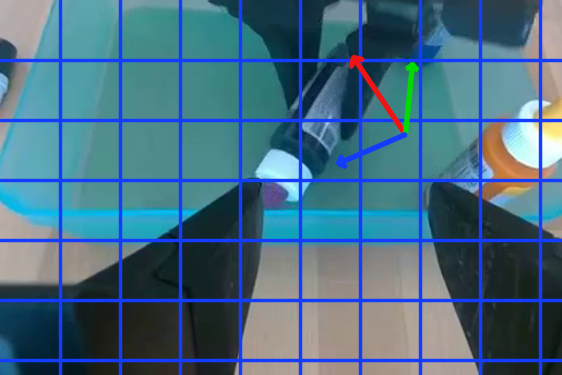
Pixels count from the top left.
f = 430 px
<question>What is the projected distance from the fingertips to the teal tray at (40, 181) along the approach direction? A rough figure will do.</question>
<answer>95mm</answer>
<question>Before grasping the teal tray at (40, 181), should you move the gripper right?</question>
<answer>no</answer>
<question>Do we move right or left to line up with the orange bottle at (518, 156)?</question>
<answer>right</answer>
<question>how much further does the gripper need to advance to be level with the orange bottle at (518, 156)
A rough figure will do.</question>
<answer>78mm</answer>
